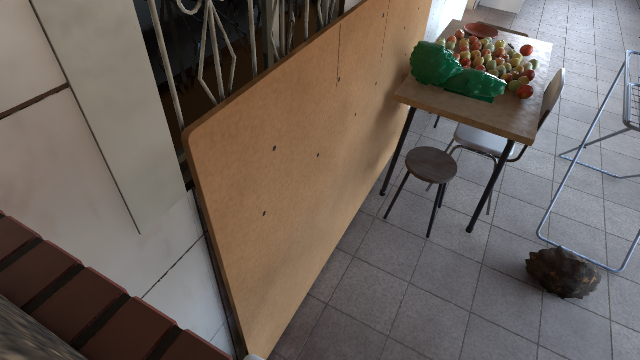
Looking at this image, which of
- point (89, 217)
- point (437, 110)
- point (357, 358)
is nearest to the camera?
point (89, 217)

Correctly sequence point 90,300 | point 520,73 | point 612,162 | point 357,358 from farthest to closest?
point 612,162 > point 520,73 > point 357,358 > point 90,300

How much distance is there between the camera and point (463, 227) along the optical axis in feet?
7.54

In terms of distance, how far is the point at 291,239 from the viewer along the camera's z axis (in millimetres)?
1415

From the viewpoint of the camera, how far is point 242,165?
0.91m

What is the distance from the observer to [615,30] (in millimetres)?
4914

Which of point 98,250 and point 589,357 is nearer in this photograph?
point 98,250

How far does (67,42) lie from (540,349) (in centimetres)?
217.2

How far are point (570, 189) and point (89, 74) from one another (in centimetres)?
300.1

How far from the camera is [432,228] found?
2.27m

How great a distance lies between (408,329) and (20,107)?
1791 millimetres

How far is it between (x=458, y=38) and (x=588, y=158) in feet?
4.94

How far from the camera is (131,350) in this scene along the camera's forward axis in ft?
1.01

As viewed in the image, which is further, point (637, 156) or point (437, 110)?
point (637, 156)

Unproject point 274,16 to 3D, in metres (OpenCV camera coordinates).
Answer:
(-0.108, -0.388, 0.863)

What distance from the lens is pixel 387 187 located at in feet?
8.22

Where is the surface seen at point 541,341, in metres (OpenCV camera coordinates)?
(1.103, 0.805, 1.810)

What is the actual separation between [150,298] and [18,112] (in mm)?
523

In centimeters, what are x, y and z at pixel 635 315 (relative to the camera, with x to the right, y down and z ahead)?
(168.8, 72.5, 194.4)

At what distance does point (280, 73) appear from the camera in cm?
92.4

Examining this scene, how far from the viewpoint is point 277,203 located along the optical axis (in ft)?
3.88

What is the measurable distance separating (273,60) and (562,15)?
588.0 cm

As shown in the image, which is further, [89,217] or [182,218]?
[182,218]
